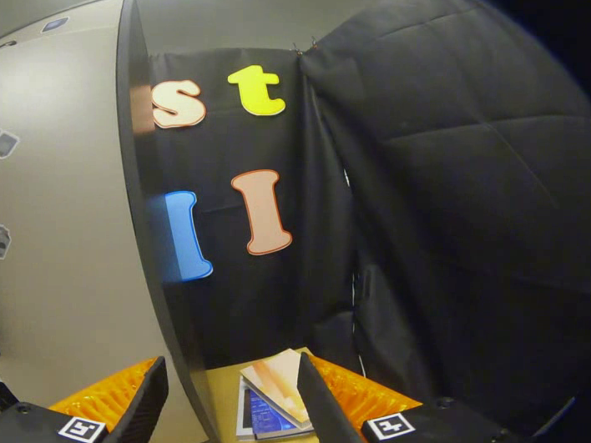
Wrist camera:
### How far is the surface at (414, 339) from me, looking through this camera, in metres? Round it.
Maybe 0.74 m.

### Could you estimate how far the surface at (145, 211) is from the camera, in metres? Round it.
About 0.26 m from the camera.

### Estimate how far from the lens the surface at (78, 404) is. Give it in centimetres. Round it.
The camera is 5 cm from the surface at (78, 404).

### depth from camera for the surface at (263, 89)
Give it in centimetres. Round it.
About 90 cm.

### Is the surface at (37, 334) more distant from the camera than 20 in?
no

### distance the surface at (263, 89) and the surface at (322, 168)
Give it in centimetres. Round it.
41 cm

